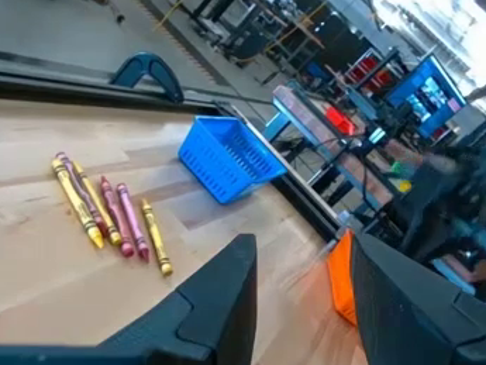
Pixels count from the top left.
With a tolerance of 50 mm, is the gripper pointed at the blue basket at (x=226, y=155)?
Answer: no
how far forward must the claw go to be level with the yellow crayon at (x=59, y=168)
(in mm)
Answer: 261
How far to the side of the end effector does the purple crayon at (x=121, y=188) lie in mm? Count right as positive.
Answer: -146
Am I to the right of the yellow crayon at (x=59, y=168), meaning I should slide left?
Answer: yes
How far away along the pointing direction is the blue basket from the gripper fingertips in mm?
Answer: 427
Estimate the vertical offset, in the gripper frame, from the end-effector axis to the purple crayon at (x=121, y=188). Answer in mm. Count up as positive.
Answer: -97
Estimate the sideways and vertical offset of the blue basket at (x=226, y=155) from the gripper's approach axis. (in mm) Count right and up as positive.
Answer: -62, -105
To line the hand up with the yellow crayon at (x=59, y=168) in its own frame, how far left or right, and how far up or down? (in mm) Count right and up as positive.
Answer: -184, -65
